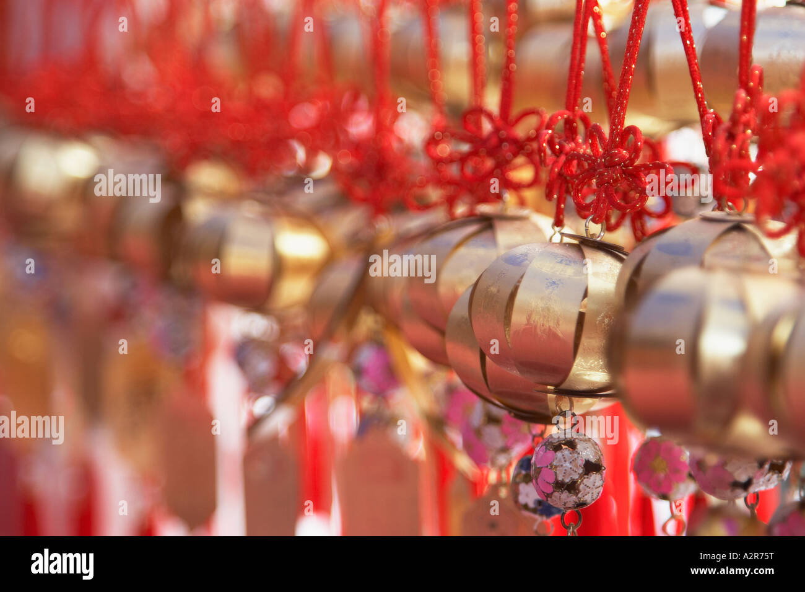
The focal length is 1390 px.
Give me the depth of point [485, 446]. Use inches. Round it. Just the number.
19

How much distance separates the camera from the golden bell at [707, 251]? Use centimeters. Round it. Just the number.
36

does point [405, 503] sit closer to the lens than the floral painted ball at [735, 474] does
no

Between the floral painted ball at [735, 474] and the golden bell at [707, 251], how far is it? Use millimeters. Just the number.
86

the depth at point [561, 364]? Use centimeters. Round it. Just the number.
38

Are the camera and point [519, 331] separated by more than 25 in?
no

